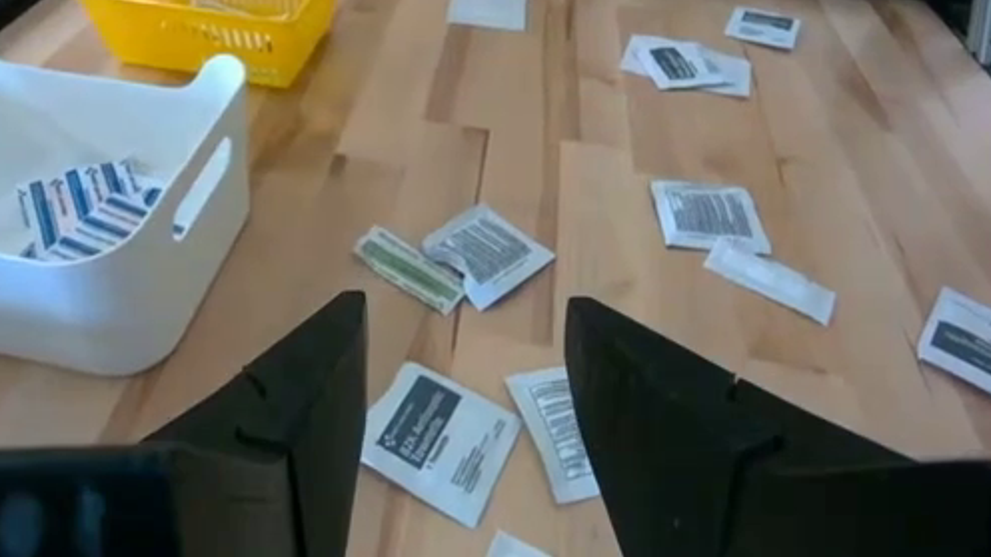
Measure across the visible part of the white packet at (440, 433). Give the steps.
True span ≈ 4.7 cm
Endpoints: (410, 491), (464, 389)
Span in pixels = sqrt((464 - 410)^2 + (491 - 389)^2) = 115 px
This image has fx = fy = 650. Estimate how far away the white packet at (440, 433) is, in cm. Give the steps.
Depth = focal length * true span / span in pixels = 650 * 4.7 / 115 = 26.6 cm
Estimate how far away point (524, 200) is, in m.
0.358
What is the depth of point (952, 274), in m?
0.331
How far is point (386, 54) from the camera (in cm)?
46.2
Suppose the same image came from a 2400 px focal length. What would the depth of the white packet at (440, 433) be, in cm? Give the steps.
Depth = focal length * true span / span in pixels = 2400 * 4.7 / 115 = 98.1 cm
